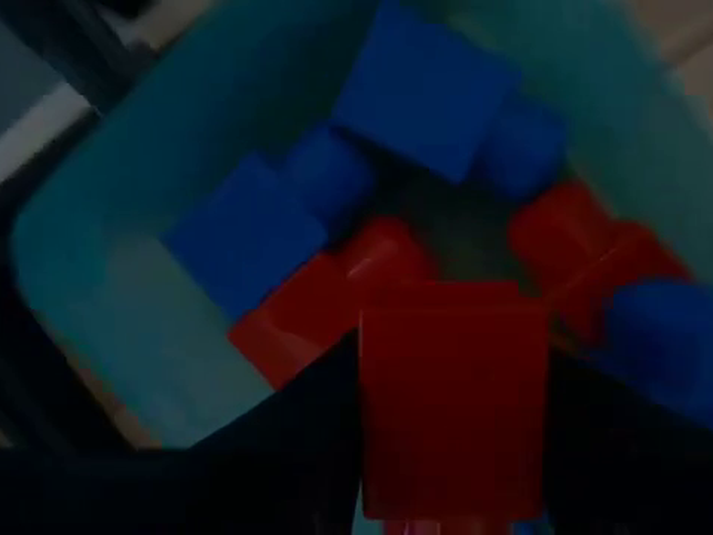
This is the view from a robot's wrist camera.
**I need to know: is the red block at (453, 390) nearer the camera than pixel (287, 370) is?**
Yes.

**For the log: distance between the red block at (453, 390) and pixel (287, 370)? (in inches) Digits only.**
3

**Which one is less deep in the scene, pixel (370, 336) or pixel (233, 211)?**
pixel (370, 336)

